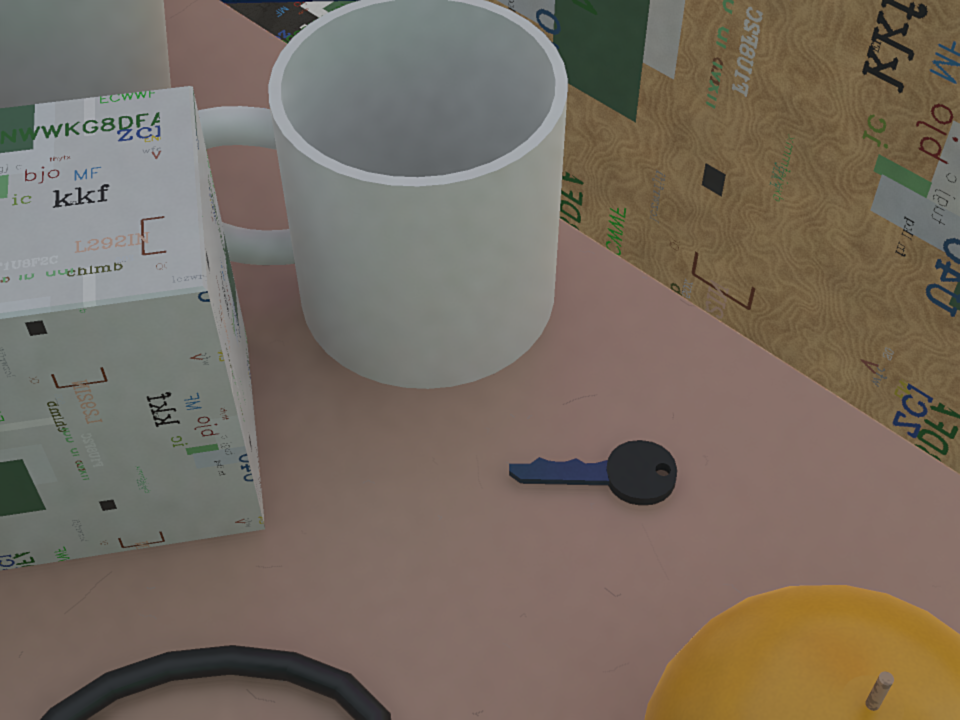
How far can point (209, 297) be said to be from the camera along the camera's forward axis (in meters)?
0.27

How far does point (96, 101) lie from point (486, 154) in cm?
12.3

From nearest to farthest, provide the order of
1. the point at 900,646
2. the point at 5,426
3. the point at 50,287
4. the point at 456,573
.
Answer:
the point at 900,646, the point at 50,287, the point at 5,426, the point at 456,573

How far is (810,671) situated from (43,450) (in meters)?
0.17

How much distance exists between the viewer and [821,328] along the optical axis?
85.7 cm

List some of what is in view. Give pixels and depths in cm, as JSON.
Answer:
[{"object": "mug", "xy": [413, 241], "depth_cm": 31.9}]

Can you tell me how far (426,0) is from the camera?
0.35 m

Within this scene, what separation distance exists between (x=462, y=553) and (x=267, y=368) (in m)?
0.08

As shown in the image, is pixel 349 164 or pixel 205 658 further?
pixel 349 164

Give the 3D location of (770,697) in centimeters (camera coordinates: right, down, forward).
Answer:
(5.2, 6.0, 23.6)

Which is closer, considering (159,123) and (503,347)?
(159,123)

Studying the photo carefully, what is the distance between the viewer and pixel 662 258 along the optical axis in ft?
3.05

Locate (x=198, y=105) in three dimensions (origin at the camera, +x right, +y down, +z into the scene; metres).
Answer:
(-0.093, -0.084, 0.438)

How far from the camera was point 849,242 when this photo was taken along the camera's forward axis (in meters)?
0.79

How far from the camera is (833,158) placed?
76.3cm

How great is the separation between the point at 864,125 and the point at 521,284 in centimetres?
44.8

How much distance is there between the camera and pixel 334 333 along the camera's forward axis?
360 millimetres

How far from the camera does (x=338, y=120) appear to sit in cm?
36.8
